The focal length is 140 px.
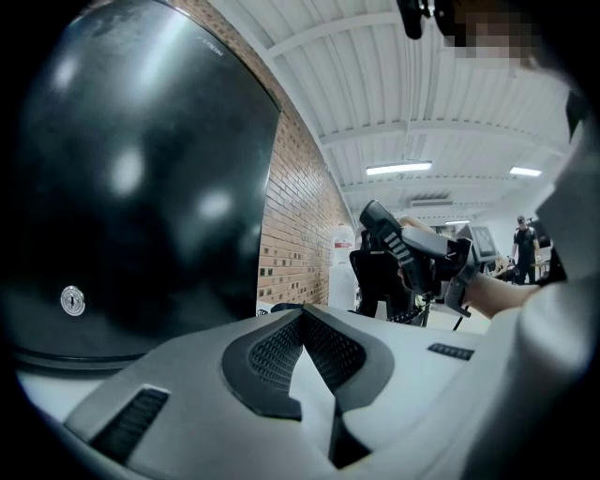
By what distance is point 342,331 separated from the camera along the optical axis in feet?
0.223

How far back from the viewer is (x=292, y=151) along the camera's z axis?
1101 millimetres

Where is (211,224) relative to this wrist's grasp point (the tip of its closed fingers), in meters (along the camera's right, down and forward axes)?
(-0.104, -0.069, 0.026)

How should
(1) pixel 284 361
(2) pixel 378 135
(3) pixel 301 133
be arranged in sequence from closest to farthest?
1. (1) pixel 284 361
2. (3) pixel 301 133
3. (2) pixel 378 135

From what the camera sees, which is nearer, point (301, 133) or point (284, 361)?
point (284, 361)

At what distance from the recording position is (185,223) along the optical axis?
111 millimetres

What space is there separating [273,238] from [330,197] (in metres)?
1.559

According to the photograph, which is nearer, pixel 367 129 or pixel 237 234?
pixel 237 234

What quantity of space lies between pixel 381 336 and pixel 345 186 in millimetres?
3626

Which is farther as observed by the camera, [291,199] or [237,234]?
[291,199]

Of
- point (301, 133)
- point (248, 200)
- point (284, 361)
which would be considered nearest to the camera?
point (284, 361)

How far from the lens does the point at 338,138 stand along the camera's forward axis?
1822 millimetres

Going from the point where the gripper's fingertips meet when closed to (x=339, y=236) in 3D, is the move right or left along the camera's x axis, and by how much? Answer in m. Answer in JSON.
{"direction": "right", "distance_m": 0.412}

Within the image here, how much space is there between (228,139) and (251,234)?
0.433 feet

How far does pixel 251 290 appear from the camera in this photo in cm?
18.6

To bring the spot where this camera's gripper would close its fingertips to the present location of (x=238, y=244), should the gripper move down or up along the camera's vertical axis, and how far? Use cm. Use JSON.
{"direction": "up", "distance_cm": 4.7}

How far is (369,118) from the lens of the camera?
4.965 ft

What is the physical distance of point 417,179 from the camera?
2609 millimetres

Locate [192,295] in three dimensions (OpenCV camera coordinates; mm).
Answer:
(-107, 56, 113)

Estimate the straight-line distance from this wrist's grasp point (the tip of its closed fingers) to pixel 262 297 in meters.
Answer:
0.760

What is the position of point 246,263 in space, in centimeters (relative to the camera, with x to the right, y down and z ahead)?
(-7.3, 3.3, 17.9)

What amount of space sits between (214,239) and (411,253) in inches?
10.42

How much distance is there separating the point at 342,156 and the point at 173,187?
277.9 cm

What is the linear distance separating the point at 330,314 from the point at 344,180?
340.7 cm

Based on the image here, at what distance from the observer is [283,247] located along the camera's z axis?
978 millimetres

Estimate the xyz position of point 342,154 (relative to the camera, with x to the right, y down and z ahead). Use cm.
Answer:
(73.7, -152.2, 225.3)

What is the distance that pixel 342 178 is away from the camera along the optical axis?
2.958 metres
